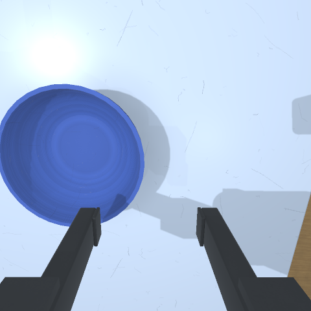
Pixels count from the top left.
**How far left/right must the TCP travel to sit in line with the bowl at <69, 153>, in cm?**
6.9 centimetres to the left.

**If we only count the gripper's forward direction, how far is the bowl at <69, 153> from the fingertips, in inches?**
2.3 inches.

